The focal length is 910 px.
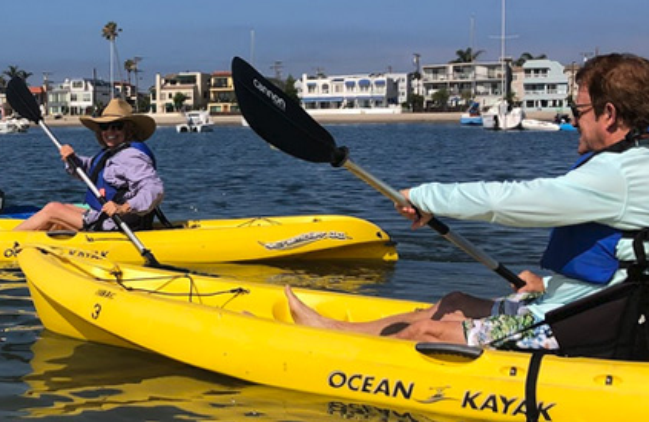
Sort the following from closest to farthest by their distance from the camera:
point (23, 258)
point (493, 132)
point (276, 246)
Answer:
point (23, 258) → point (276, 246) → point (493, 132)

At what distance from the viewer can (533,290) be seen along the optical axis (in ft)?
14.5

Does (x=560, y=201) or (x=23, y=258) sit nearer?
(x=560, y=201)

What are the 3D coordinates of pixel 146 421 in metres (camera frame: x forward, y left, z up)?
(4.24, 0.84, -0.99)

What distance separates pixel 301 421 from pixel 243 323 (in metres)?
0.73

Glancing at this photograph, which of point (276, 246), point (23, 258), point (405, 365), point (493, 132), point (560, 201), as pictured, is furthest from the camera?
point (493, 132)

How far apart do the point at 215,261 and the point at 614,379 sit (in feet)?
16.9

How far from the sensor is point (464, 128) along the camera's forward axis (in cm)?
7539

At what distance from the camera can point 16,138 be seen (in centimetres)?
6115

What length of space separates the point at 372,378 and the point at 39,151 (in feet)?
120

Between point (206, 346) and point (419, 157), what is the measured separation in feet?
86.7

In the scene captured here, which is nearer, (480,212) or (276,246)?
(480,212)

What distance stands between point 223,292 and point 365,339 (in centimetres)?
151

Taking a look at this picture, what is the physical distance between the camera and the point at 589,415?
12.8ft

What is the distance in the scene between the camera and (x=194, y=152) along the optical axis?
37.5m

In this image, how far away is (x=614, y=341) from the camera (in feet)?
13.2

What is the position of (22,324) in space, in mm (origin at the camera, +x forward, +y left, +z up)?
(6115, 2042, -767)

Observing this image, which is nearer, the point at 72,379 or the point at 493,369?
the point at 493,369

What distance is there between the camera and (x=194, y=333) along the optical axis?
15.9 ft

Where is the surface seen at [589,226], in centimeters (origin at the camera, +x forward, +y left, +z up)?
(372, -108, -6)

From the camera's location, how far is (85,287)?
215 inches

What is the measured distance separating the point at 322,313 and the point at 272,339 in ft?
2.74

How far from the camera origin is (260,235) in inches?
339
